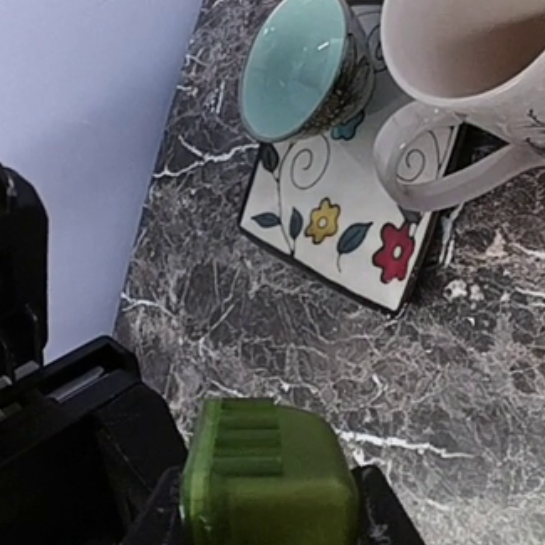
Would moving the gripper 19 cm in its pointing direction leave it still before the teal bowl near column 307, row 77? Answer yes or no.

Yes.

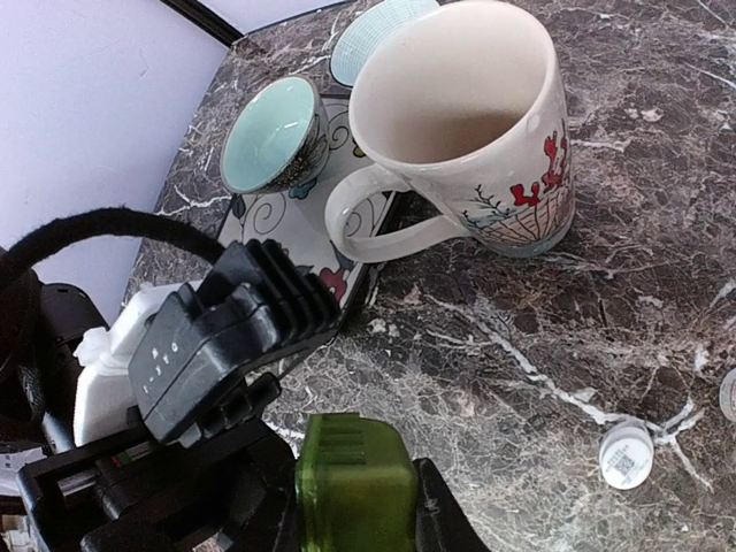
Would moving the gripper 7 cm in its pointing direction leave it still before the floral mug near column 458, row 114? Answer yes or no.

Yes.

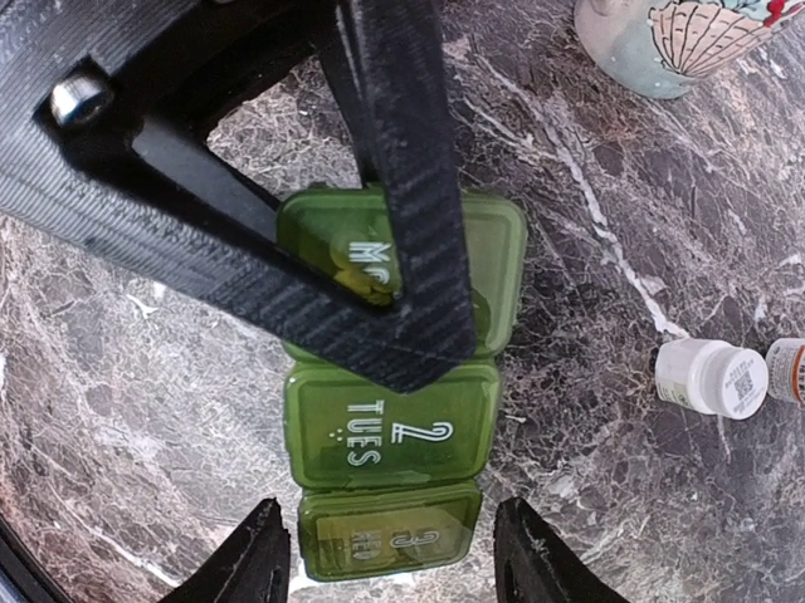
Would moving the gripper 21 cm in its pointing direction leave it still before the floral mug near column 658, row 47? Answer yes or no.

No.

